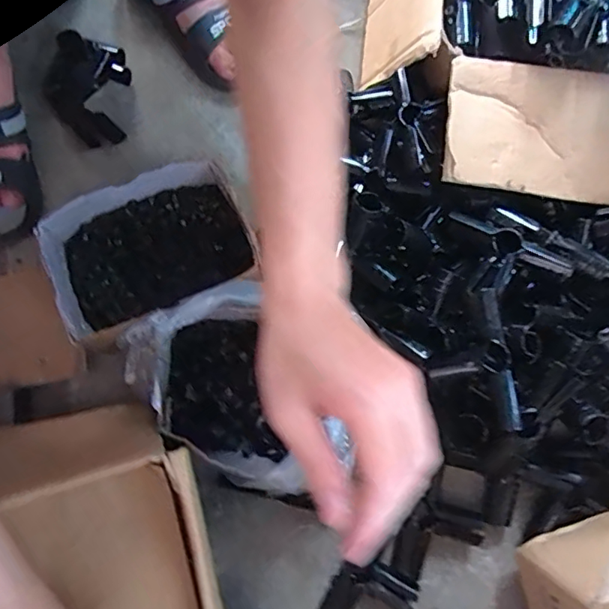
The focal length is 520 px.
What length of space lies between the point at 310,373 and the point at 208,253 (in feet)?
1.096

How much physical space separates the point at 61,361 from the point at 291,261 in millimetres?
398

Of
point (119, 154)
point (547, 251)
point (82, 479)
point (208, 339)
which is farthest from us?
point (119, 154)

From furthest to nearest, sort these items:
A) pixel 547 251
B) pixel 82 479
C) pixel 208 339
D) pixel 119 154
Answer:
pixel 119 154, pixel 208 339, pixel 547 251, pixel 82 479

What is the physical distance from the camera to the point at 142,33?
69.8cm

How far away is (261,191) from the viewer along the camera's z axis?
32.4 centimetres

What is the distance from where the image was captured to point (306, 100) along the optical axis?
317mm

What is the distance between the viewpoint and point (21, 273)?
2.086ft

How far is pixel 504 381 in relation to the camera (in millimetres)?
463

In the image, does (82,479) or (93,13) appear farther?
(93,13)

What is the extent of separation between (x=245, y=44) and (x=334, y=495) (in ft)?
0.888

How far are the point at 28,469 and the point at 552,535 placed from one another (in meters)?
0.498

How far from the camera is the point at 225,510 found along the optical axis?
563mm

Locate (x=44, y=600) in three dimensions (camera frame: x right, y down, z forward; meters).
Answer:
(-0.200, 0.228, 0.398)

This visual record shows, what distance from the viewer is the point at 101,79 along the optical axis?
2.205 feet

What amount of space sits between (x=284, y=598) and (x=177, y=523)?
0.467 feet

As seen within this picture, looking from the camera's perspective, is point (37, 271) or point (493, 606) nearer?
point (493, 606)

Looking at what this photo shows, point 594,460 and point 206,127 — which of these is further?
point 206,127

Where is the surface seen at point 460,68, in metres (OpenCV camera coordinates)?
(0.164, -0.248, 0.543)

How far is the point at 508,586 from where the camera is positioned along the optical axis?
55.9cm

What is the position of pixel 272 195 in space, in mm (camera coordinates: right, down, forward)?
(-20, -67, 318)

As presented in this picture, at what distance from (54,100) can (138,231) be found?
0.753ft

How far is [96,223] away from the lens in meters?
0.585
